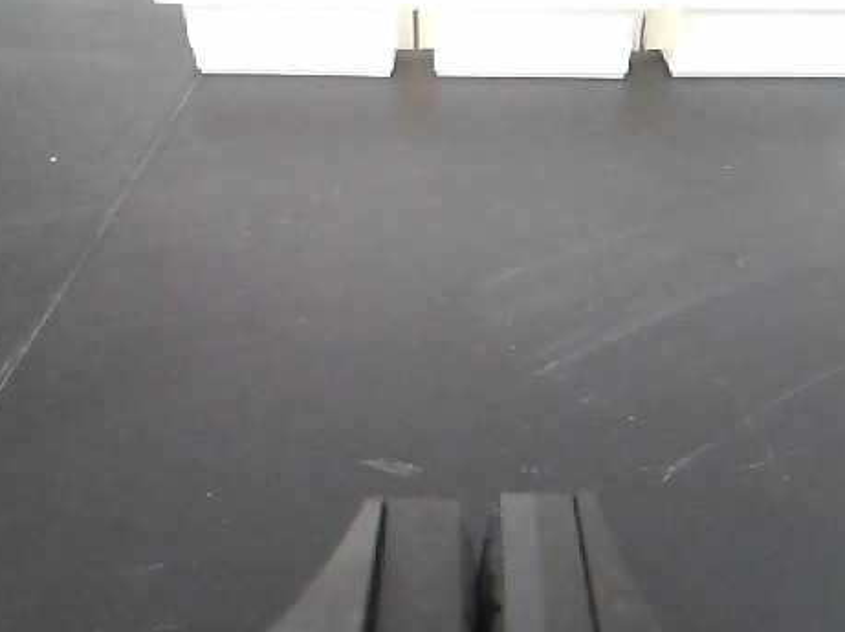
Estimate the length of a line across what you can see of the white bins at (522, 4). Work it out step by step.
Actual size ~ 14.7 cm
Edge pixels: (422, 4), (658, 4)
Apparent size = 658 - 422 = 236 px
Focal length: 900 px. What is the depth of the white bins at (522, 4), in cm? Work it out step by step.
Depth = focal length * actual size / apparent size = 900 * 14.7 / 236 = 56.1 cm
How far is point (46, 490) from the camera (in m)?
0.303
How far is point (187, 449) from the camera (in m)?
0.319
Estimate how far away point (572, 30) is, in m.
0.588
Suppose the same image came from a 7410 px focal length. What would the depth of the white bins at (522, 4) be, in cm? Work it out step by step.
Depth = focal length * actual size / apparent size = 7410 * 14.7 / 236 = 461.6 cm
